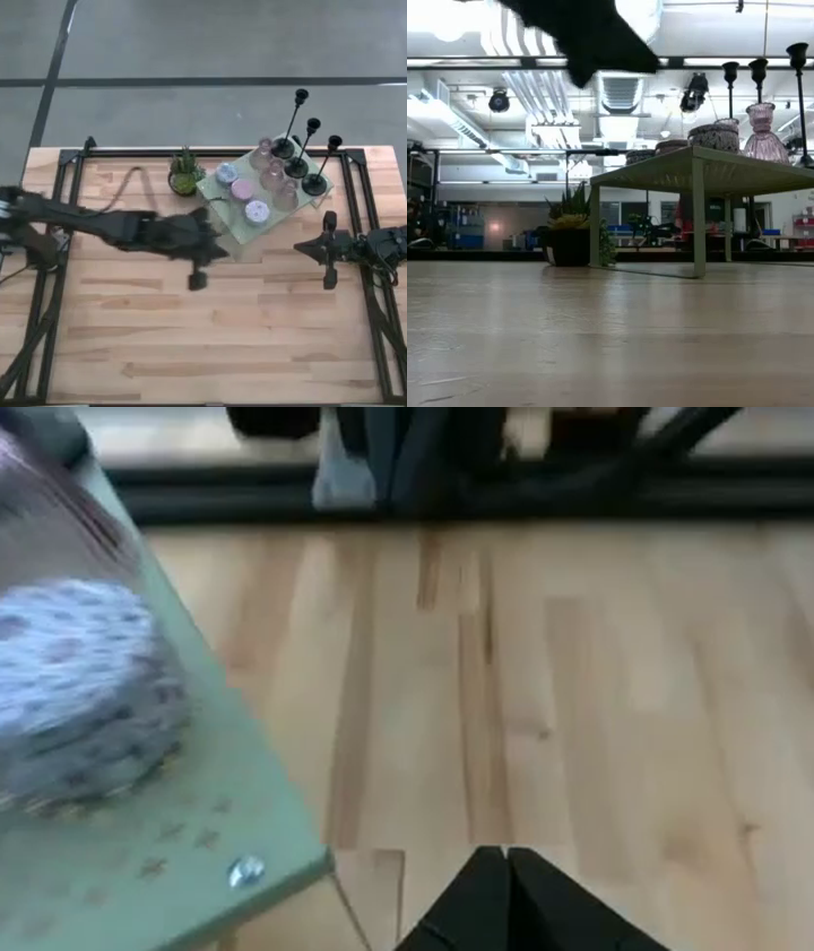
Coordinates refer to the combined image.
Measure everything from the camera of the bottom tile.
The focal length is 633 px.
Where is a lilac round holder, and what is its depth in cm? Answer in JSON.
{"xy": [56, 690], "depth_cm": 15.9}
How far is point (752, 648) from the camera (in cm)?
41.1
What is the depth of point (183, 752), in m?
0.19
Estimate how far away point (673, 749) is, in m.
0.37
